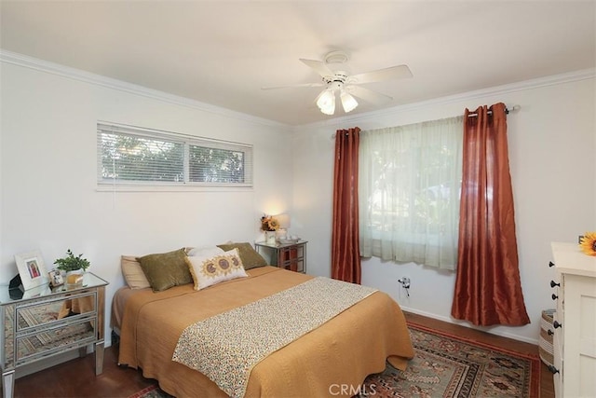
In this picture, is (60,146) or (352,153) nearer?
(60,146)

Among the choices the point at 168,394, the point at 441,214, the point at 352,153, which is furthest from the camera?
the point at 352,153

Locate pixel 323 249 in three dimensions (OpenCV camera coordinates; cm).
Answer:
(37, 74, 431)

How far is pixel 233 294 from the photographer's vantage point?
2.52 m

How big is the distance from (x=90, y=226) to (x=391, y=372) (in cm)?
282

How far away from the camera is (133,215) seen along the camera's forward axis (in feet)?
9.43

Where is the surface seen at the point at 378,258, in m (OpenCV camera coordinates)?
(1.04, 0.77, 3.79)

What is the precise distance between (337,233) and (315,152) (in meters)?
1.26

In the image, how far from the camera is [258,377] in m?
1.46

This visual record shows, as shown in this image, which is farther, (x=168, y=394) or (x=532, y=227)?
(x=532, y=227)

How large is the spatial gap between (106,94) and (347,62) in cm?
215

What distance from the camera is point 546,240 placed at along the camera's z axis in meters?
2.71

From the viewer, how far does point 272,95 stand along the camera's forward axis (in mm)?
3109

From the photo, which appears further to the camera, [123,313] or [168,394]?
[123,313]

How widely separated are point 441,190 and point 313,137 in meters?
1.96

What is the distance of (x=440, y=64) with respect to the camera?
2389 millimetres

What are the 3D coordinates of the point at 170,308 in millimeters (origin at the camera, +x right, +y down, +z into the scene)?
(-953, 817, 2207)

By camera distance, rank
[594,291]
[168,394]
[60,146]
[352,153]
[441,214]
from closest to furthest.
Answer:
[594,291], [168,394], [60,146], [441,214], [352,153]

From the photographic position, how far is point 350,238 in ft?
12.6

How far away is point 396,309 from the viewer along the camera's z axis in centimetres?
243

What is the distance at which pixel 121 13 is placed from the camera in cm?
171

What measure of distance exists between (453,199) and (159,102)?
325cm

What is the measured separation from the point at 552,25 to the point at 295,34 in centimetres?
160
